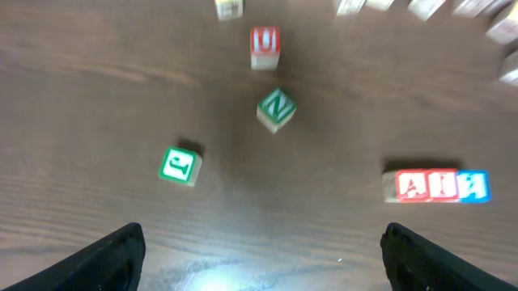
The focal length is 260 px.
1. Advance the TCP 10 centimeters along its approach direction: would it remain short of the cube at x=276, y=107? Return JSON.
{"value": true}
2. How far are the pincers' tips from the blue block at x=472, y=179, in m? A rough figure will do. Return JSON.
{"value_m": 0.27}
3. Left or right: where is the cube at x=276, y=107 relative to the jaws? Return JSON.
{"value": "right"}
